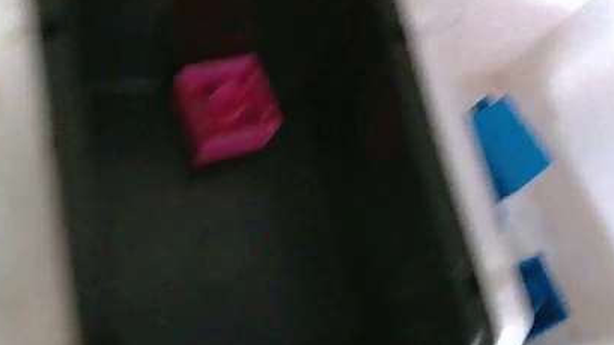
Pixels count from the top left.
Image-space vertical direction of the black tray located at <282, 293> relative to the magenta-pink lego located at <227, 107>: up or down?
Down

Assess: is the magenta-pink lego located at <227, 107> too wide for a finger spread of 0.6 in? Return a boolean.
True

